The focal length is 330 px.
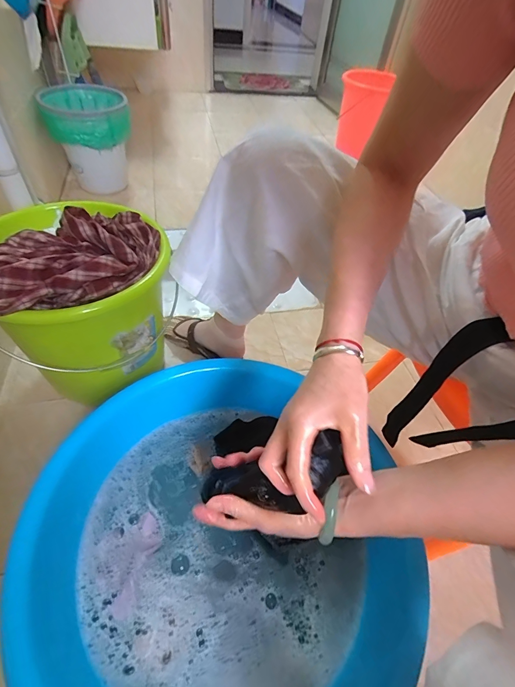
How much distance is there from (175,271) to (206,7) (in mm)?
2308

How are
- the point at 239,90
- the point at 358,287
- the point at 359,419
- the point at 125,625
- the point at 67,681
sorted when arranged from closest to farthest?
the point at 359,419 < the point at 358,287 < the point at 67,681 < the point at 125,625 < the point at 239,90

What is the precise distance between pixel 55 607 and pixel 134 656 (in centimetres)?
11.7

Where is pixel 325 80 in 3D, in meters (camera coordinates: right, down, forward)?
(0.433, -1.671, 2.121)

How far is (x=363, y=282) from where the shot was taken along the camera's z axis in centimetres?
32.6

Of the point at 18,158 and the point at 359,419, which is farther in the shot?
the point at 18,158

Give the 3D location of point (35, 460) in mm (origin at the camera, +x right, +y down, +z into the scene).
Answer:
(-424, 223, 636)

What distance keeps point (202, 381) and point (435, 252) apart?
40.5 cm

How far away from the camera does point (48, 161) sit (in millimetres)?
1092

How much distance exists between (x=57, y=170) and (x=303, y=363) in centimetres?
108.9

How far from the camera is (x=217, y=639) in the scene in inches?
16.83

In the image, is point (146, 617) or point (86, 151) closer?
point (146, 617)

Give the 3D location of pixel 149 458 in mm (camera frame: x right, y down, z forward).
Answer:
(-184, 194, 565)

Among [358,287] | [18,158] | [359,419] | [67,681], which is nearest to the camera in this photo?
[359,419]

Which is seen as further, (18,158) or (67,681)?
(18,158)

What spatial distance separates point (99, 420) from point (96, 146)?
0.967 meters

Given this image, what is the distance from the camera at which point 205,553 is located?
48.4cm

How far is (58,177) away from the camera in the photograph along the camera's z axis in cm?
117.6

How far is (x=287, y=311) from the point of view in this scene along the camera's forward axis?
3.067ft

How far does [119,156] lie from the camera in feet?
3.843

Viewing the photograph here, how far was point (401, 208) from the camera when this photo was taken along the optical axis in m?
0.346

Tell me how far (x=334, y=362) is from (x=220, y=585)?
1.237 feet

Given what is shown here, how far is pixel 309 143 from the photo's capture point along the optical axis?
16.28 inches
